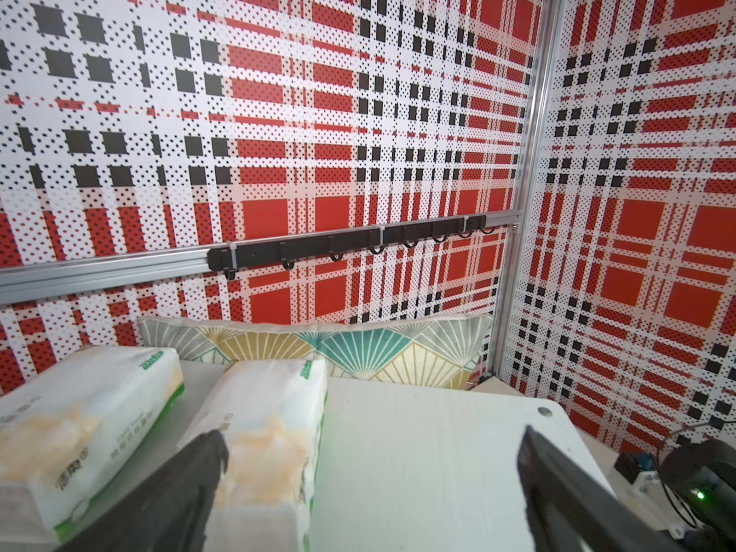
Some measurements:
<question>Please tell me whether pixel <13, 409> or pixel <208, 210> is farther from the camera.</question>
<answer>Pixel <208, 210>.</answer>
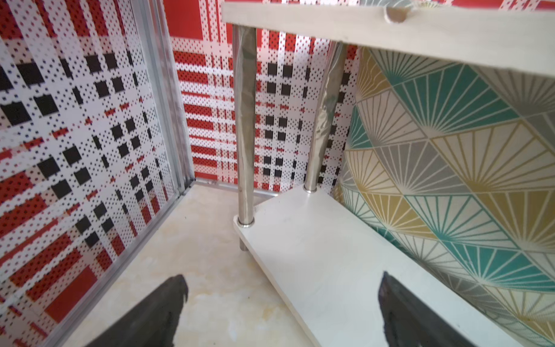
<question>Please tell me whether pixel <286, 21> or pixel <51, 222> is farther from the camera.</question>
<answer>Pixel <51, 222>.</answer>
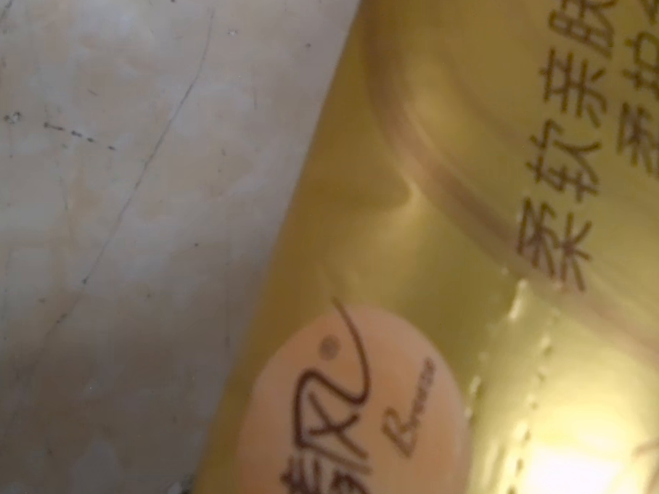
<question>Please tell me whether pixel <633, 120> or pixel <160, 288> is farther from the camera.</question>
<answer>Pixel <160, 288>.</answer>
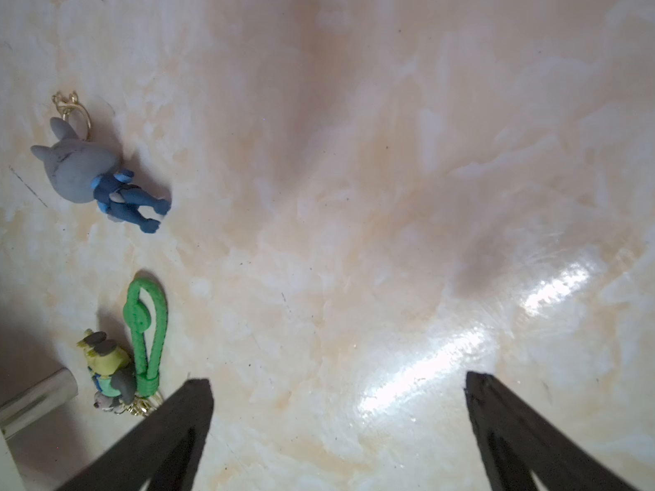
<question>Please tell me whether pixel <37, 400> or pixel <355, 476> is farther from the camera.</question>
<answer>Pixel <37, 400>.</answer>
